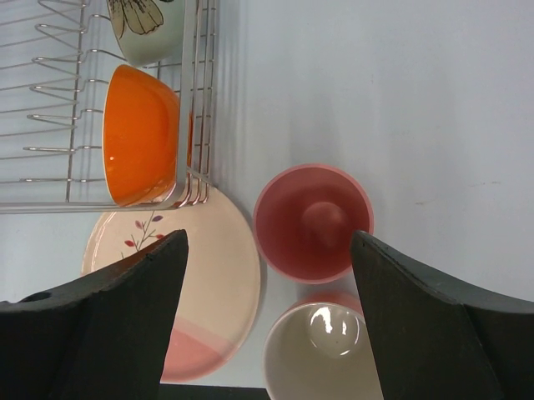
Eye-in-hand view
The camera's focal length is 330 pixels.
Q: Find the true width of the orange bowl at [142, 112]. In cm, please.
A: 5.2 cm
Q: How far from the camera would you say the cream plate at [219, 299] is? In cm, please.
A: 32.6 cm
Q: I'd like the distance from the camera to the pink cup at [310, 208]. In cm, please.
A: 31.2 cm
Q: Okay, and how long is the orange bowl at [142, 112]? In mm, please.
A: 100 mm
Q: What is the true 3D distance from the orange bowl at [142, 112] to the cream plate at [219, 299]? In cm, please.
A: 19.1 cm
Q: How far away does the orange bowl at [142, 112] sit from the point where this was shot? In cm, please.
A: 23.7 cm
